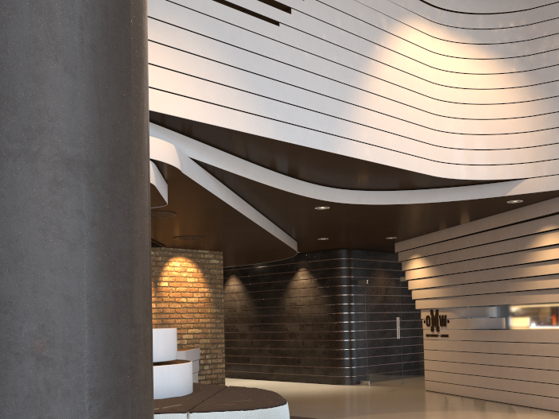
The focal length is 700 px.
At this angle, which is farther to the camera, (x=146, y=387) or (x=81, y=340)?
(x=146, y=387)

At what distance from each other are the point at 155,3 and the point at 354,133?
7.97ft

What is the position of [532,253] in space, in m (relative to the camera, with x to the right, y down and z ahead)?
(3.36, 0.59, 9.35)

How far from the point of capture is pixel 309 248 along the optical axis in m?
13.8

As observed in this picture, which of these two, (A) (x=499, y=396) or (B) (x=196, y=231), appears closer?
(B) (x=196, y=231)

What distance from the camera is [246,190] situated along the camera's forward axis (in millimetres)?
7677

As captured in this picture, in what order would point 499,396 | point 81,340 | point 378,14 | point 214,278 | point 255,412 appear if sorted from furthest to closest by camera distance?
point 214,278 > point 499,396 > point 378,14 > point 255,412 > point 81,340

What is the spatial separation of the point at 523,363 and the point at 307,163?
4.79 m

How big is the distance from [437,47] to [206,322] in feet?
19.5

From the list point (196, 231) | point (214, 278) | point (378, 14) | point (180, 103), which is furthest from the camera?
point (214, 278)

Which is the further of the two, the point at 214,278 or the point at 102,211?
the point at 214,278

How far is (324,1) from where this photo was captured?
7.02m

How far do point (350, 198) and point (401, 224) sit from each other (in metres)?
2.27

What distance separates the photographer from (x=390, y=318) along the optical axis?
43.6 ft

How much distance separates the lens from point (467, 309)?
11237mm

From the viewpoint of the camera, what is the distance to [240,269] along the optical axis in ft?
52.3

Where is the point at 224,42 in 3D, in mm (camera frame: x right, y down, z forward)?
(-458, -1375, 6044)

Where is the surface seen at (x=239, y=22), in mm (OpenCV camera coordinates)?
(-338, -1567, 6174)

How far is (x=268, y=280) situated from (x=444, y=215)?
20.0 ft

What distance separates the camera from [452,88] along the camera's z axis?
8403 mm

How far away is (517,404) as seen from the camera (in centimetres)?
980

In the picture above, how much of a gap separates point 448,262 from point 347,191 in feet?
11.4

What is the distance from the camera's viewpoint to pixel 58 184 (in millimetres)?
864
